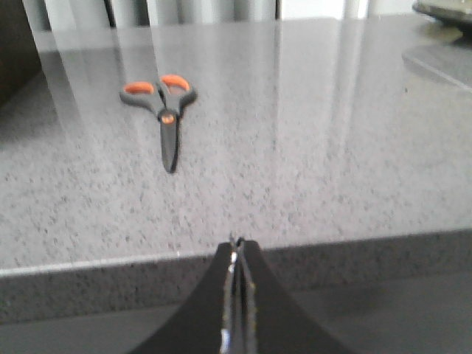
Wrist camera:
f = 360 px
### Determine whether the scissors at x=164, y=110 is within 11 centimetres of the end-effector fingertips. (Y/N)
N.

